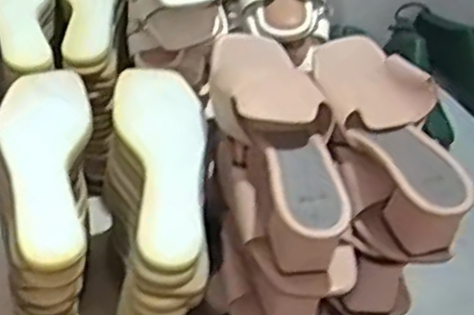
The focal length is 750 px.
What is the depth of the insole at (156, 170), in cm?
66.5
